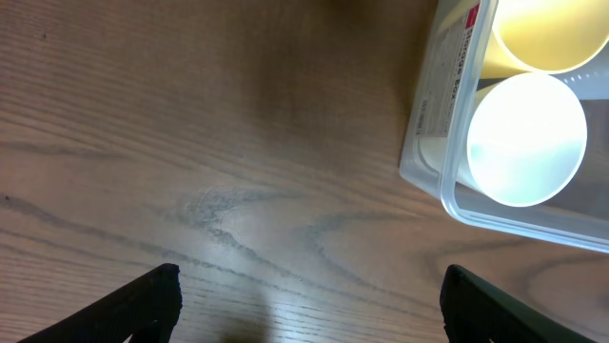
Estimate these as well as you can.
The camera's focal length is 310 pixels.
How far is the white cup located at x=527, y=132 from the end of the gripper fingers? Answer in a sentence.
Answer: The straight-line distance between the gripper tips and the white cup located at x=527, y=132 is 6.8 inches.
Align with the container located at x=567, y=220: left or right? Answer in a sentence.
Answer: With respect to the fingers, the container located at x=567, y=220 is located on the right.
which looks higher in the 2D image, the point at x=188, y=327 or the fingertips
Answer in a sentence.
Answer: The fingertips are higher in the 2D image.
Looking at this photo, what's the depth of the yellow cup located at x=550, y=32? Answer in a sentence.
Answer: Along the camera's viewing axis, the yellow cup located at x=550, y=32 is 7.6 inches out.
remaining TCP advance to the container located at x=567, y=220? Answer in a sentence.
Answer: Measured along the approach axis, the fingertips are short of the container located at x=567, y=220 by 6.7 inches.
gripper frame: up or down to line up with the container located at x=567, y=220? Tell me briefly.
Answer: Move down.
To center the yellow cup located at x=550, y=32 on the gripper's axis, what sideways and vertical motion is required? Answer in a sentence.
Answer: Pointing the fingers straight at the yellow cup located at x=550, y=32 calls for a shift of 6.1 inches right and 2.7 inches up.
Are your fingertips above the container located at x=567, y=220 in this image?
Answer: No.
